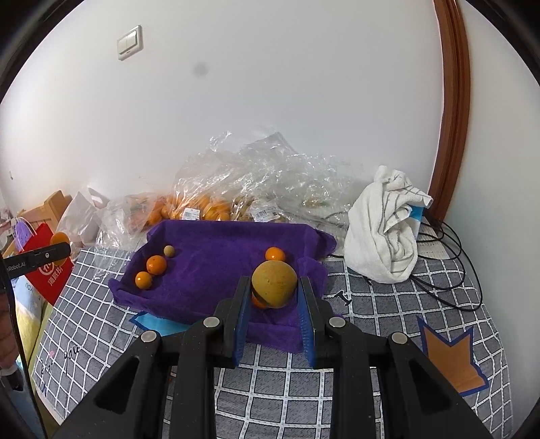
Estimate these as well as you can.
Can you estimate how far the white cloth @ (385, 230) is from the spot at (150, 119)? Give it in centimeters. approx 60.3 cm
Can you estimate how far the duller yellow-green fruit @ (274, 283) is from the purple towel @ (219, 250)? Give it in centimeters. approx 30.4 cm
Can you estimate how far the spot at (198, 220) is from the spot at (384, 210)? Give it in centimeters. approx 36.4 cm
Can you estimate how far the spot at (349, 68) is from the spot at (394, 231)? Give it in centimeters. approx 35.2 cm
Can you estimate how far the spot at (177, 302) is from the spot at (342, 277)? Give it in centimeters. approx 27.6 cm
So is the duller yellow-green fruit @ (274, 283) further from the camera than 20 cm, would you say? no
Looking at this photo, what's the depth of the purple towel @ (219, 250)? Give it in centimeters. That's 39.7 cm.
